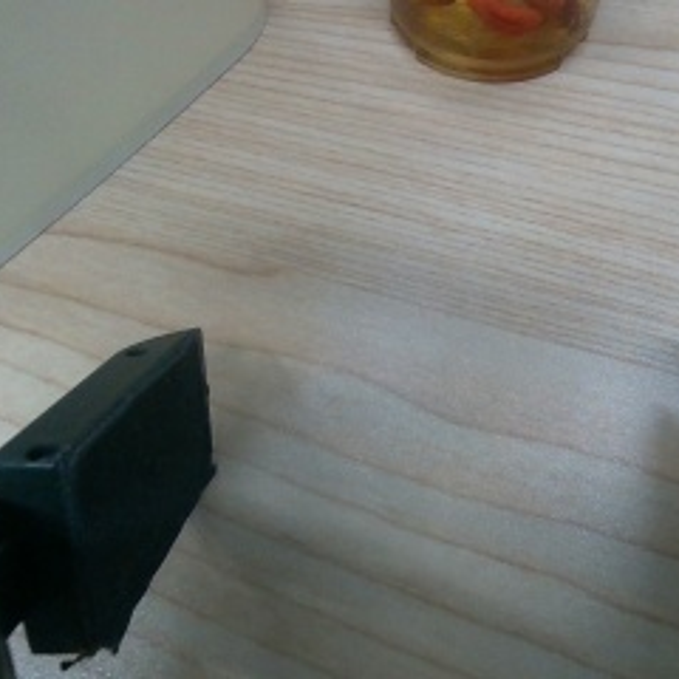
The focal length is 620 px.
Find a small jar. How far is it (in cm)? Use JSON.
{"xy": [479, 38], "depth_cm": 13.4}
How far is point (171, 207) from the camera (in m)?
0.13
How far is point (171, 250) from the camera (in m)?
0.12
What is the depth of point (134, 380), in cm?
7.2
